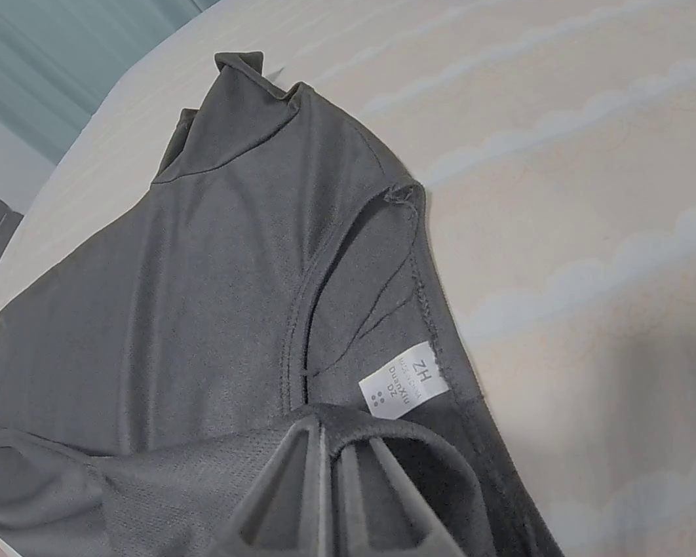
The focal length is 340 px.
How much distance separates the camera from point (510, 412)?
107mm

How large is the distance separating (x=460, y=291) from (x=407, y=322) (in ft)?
0.080

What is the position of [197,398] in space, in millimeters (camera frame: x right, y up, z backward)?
(-76, -63, -161)

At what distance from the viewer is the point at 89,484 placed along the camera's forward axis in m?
0.147

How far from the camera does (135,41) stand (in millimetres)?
1207

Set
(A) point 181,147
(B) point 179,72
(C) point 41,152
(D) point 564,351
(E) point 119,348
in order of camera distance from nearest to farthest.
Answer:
(D) point 564,351, (E) point 119,348, (A) point 181,147, (B) point 179,72, (C) point 41,152

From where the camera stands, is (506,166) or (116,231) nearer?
(506,166)

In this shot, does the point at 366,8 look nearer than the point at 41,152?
Yes

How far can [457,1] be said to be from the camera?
0.743 ft

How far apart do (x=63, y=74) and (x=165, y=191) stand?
79.04 inches

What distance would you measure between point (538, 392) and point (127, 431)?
0.678 ft

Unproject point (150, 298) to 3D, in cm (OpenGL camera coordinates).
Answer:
(-13.6, -1.6, -21.4)

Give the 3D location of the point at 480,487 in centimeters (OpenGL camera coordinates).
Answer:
(4.1, -6.4, -9.3)

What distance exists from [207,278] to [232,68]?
0.182m

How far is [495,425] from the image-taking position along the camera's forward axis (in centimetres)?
10.6

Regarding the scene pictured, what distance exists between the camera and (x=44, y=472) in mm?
170

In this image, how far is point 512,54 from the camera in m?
0.174

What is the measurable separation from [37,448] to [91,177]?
17.89 inches

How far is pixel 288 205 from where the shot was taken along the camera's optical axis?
0.632ft

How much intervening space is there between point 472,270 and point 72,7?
2.027 m

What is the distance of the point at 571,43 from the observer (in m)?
0.157

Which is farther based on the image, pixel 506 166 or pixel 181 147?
pixel 181 147

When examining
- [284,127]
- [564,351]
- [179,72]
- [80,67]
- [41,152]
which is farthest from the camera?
[41,152]
